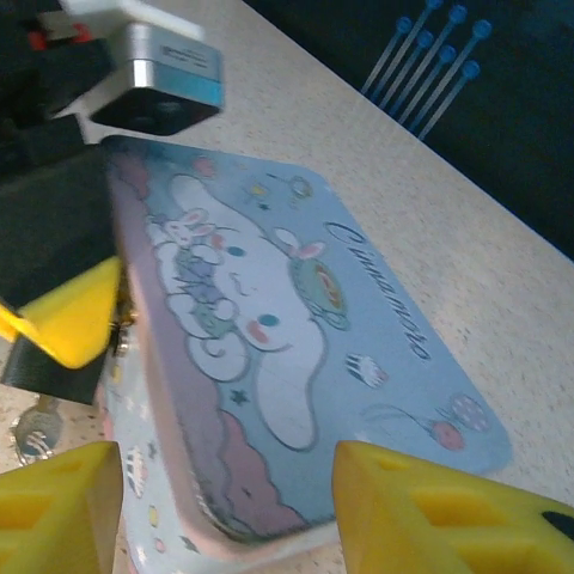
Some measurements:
**Fingertips to the pastel cartoon tin @ (291, 324), what's the distance? Tell me briefly.**
3.2in from the fingertips.

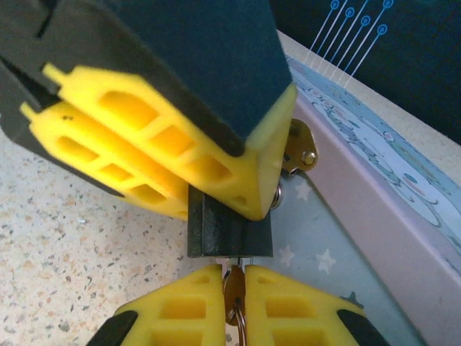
**Fingertips to the key @ (234, 286), what's the distance? Tell me briefly.**
0.2in from the fingertips.

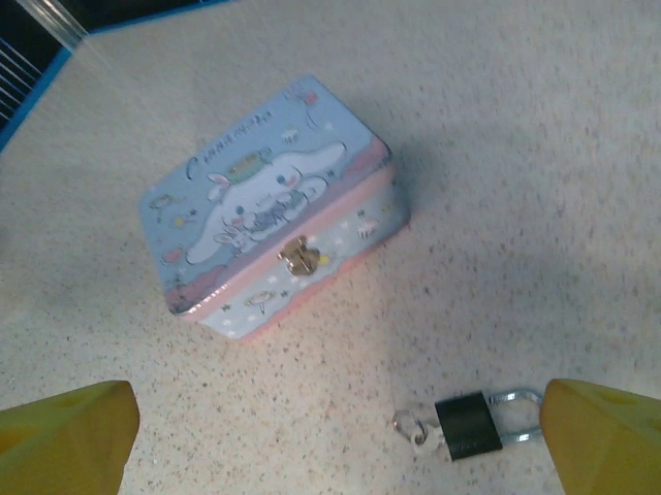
**Fingertips to the key @ (415, 431), what's the distance? Tell me briefly.**
6.8in from the fingertips.

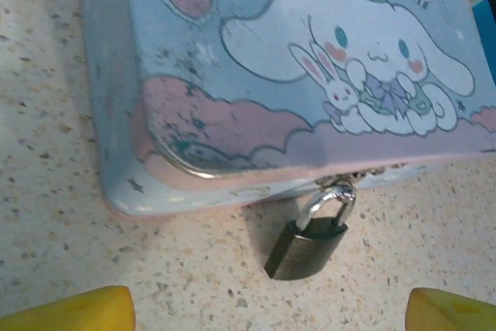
**Fingertips to the padlock @ (307, 238), what's the distance? Tell me briefly.**
2.7in from the fingertips.

